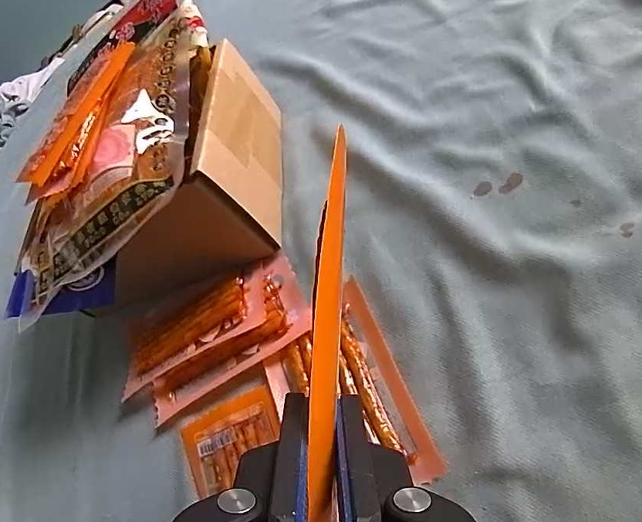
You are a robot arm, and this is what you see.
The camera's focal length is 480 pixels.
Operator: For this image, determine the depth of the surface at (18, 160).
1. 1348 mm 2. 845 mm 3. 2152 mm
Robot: 2
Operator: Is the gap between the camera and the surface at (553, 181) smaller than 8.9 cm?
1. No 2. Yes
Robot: 1
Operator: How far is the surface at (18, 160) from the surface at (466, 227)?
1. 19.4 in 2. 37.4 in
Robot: 2
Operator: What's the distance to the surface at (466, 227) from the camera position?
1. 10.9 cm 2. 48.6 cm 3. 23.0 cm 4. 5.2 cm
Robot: 3
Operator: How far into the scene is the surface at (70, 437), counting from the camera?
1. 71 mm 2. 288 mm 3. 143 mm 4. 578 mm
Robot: 2
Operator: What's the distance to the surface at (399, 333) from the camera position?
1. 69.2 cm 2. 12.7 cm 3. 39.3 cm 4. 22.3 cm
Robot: 4
